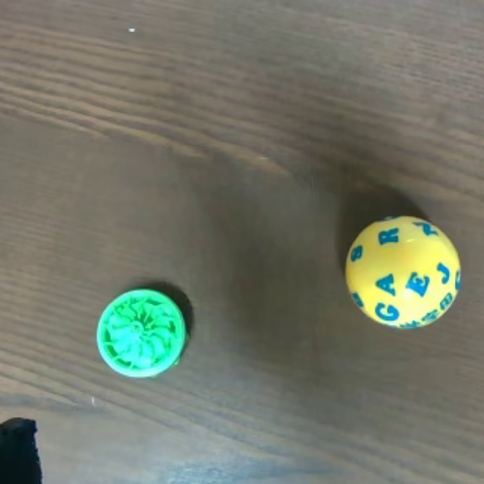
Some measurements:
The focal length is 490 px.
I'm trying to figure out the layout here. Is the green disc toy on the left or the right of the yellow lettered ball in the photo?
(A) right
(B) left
B
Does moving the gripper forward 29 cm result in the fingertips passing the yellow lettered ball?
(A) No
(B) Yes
B
